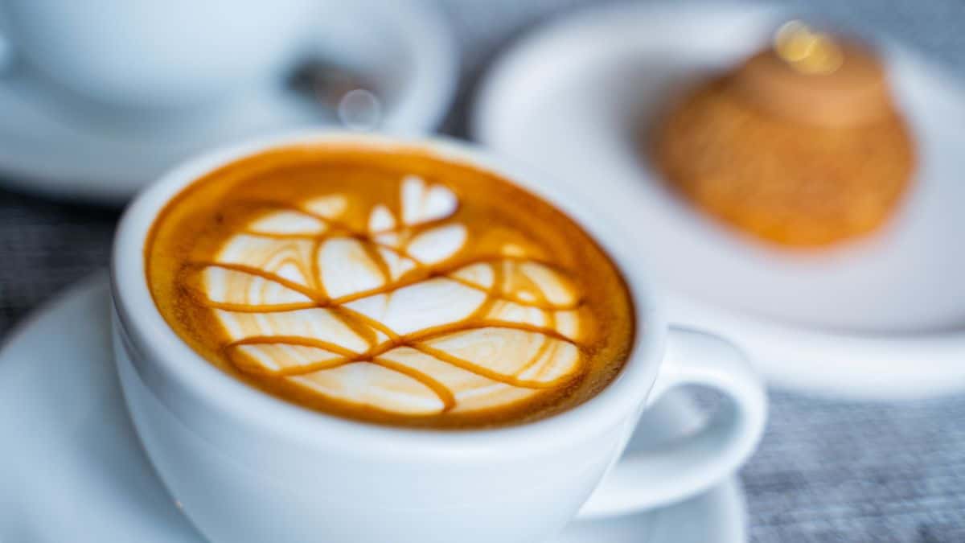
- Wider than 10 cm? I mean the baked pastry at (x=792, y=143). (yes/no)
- no
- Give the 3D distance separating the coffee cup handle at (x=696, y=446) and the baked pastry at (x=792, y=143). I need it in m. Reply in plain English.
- Measured in 3D, the distance from the coffee cup handle at (x=696, y=446) to the baked pastry at (x=792, y=143) is 0.177 m.
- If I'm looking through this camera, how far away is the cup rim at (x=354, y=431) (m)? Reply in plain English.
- The distance from the camera to the cup rim at (x=354, y=431) is 0.230 m.
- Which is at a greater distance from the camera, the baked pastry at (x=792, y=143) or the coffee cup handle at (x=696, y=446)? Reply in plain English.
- In this photo, of the baked pastry at (x=792, y=143) and the coffee cup handle at (x=696, y=446), the more distant one is the baked pastry.
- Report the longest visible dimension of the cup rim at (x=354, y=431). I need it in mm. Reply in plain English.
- The overall length of the cup rim at (x=354, y=431) works out to 90 mm.
